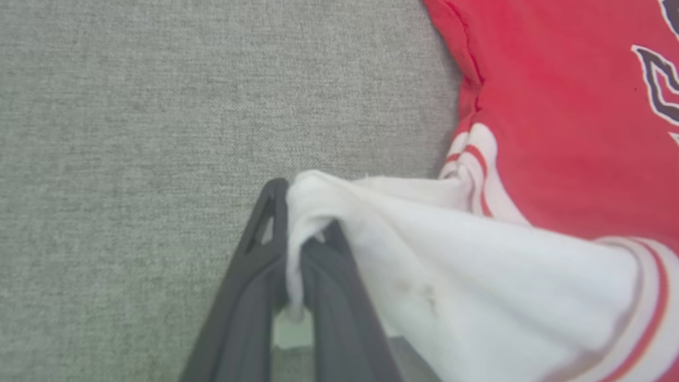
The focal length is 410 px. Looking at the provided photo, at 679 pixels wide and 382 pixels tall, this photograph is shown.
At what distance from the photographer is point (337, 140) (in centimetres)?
14.6

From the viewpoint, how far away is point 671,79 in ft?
0.629

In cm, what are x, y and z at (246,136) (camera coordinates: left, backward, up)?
(3.3, -13.9, 1.9)

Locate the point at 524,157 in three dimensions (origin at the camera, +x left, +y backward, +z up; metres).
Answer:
(-0.069, -0.157, 0.013)

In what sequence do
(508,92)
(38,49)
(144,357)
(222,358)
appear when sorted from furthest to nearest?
(508,92) → (38,49) → (144,357) → (222,358)

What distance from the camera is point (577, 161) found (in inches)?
6.38

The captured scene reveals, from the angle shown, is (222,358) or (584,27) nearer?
(222,358)

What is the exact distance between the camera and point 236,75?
146 mm

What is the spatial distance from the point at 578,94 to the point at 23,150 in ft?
0.695

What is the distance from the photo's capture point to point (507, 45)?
17.8cm

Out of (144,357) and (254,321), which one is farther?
(144,357)

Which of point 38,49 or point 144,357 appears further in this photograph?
point 38,49

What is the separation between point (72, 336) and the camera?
109 mm

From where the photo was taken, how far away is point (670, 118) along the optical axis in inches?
7.12

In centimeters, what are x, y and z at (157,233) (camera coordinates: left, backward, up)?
(5.6, -12.2, -1.3)

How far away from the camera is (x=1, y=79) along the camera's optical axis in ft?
0.419

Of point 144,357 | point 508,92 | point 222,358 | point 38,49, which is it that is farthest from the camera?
point 508,92

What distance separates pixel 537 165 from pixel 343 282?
114mm

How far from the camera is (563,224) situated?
0.150 m

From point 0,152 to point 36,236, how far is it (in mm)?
33

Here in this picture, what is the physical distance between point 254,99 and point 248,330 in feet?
0.323

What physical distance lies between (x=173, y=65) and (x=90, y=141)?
0.132 ft

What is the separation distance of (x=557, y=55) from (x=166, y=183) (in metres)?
0.173
